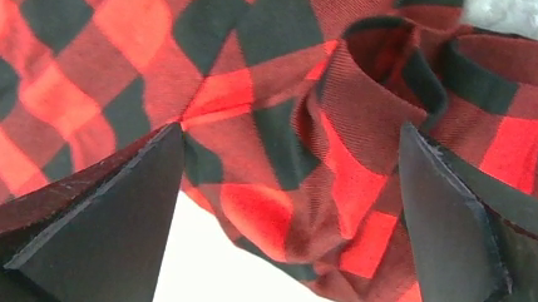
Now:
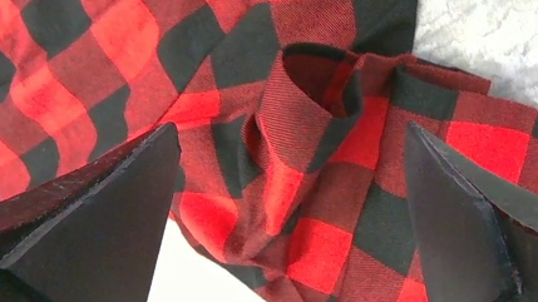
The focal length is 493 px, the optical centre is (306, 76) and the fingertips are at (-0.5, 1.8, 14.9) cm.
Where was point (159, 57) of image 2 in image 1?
[176, 39]
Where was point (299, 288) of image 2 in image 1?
[351, 280]
